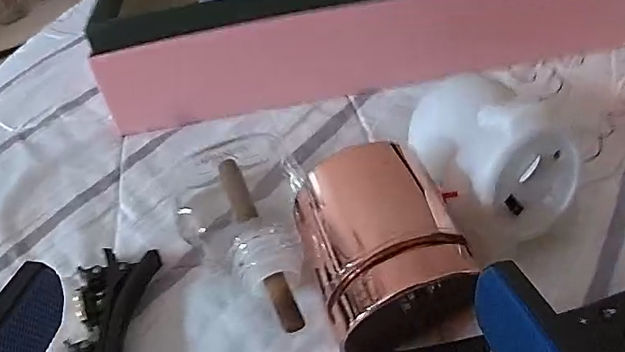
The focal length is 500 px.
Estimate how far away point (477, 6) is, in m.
0.207
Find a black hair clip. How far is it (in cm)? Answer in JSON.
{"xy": [107, 298], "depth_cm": 15.6}
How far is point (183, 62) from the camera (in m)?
0.214
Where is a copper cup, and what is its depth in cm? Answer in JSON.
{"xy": [387, 251], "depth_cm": 12.0}
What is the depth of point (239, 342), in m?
0.145
